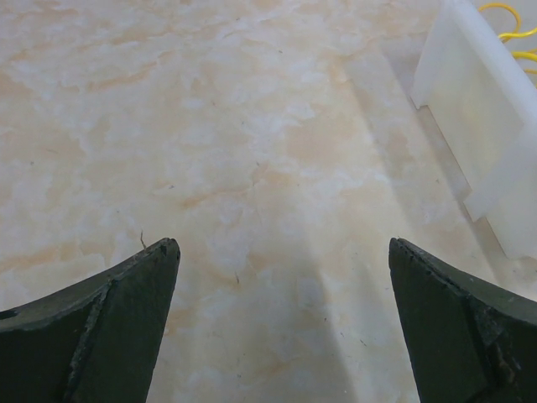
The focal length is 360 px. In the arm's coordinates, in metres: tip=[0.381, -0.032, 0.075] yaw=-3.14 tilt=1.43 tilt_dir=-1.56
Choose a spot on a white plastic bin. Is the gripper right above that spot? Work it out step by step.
White plastic bin: pixel (519, 155)
Where the gripper would land: (290, 293)
Gap right in the picture ≈ 0.106 m
Gap up in the picture ≈ 0.040 m
Picture right, in the arm's axes = (cos(yaw), sin(yaw)) = (cos(-3.14), sin(-3.14)) = (-1.000, -0.002)
Picture up, in the arm's axes = (-sin(yaw), cos(yaw)) = (0.002, -1.000)
Move = gap right * picture right + gap up * picture up = 0.106 * (-1.000, -0.002) + 0.040 * (0.002, -1.000) = (-0.106, -0.040) m
New position = tip + move = (0.381, -0.032) + (-0.106, -0.040) = (0.275, -0.072) m
Length of the move = sqrt((-0.106)^2 + (-0.040)^2) = 0.113 m
Lined up (within 0.02 m)? 0.113 >= 0.02, so no
